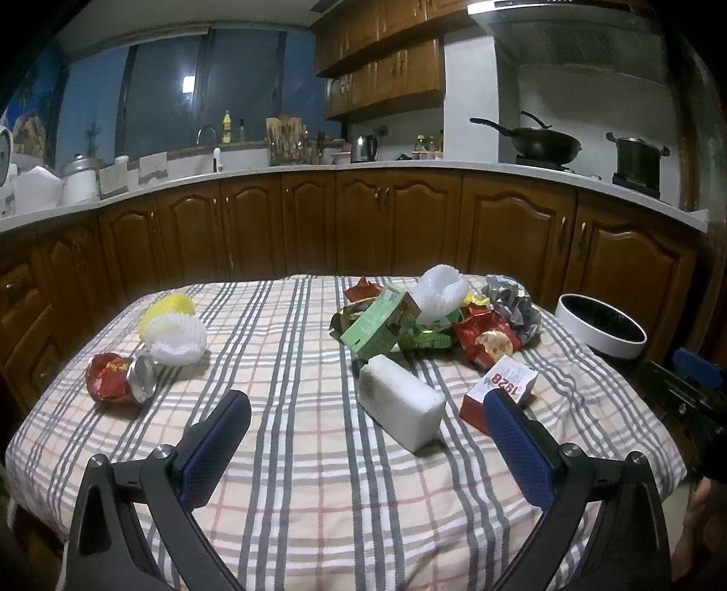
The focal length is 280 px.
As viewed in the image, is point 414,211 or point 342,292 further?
point 414,211

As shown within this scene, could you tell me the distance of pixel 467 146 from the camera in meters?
1.187

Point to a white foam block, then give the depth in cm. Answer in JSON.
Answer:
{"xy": [400, 403], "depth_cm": 22.9}

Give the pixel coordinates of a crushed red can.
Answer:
(121, 378)

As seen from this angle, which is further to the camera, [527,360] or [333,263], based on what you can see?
[333,263]

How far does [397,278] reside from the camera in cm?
59.2

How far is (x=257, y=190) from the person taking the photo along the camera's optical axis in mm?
1357

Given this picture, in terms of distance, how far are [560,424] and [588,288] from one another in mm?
739

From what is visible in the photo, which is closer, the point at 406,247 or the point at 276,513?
the point at 276,513

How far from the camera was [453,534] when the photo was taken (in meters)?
0.150

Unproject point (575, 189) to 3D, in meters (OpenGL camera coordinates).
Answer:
(0.646, 0.380, -0.654)

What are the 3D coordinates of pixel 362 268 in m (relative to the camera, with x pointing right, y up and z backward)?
(-0.034, 0.247, -1.648)

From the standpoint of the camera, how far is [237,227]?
4.474ft

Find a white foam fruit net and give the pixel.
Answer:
(443, 291)

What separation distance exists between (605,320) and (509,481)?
0.487 m

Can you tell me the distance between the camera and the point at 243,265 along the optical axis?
1.456 metres

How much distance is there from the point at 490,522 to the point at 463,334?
0.751ft

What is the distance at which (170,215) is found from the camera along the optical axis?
1114 millimetres

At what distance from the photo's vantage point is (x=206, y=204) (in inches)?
47.90

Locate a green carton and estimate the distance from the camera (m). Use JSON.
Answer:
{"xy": [380, 325], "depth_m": 0.319}

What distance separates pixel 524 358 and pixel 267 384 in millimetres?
329
